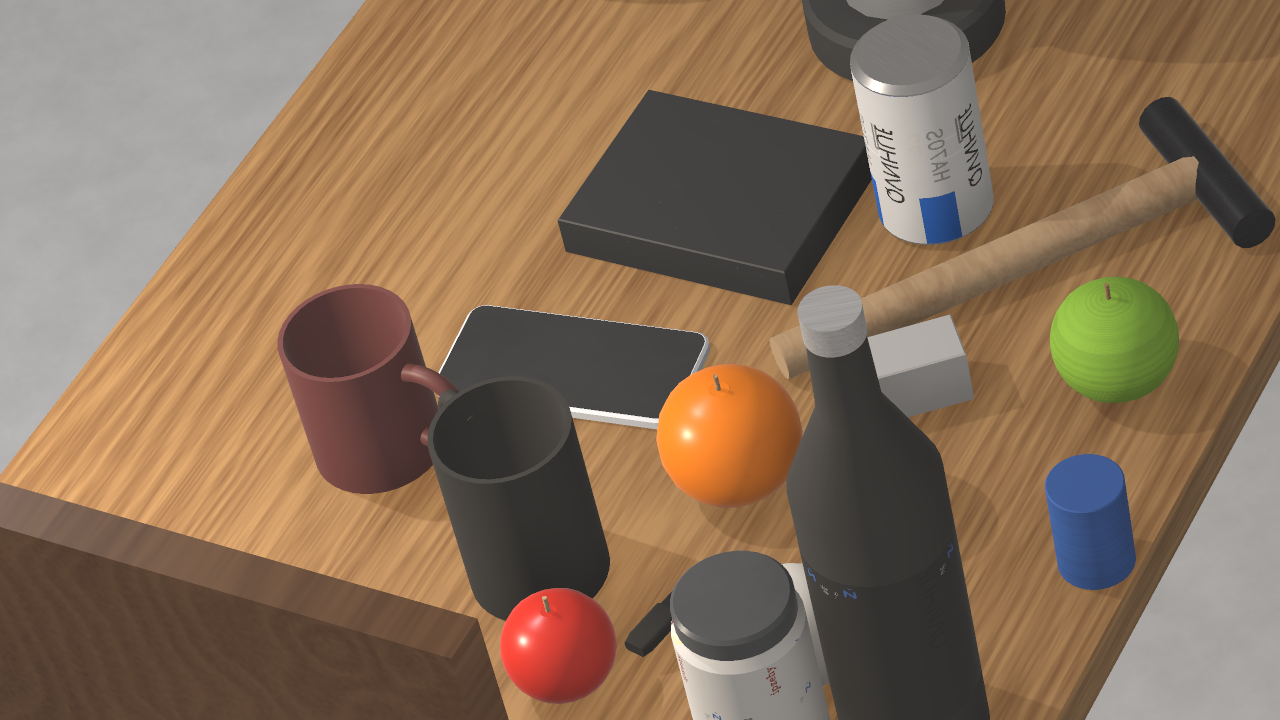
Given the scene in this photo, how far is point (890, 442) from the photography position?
6.630 feet

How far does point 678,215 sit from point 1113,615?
384mm

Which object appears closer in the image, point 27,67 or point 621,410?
point 621,410

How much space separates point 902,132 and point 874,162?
0.135 feet

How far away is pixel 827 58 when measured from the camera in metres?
2.539

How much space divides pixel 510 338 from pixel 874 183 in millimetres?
223

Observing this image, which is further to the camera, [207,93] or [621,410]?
[207,93]

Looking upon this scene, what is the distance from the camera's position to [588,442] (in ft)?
7.776

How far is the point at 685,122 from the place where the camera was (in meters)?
2.500

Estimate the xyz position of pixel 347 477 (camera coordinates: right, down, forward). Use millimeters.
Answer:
(-161, 65, 2366)

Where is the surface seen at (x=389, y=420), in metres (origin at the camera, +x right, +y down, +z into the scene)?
(-0.136, 0.033, 2.337)

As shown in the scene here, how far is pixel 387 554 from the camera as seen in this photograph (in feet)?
7.670

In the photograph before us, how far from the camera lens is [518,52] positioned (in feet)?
8.570

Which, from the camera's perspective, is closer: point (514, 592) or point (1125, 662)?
point (514, 592)

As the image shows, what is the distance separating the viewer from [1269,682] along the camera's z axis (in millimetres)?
3292

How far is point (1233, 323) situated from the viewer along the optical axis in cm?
234.7

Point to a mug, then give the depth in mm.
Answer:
(361,387), 2314 mm

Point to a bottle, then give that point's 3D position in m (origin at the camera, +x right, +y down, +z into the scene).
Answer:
[878, 537], at (0.113, 0.084, 2.033)

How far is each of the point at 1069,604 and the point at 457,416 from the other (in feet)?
1.095
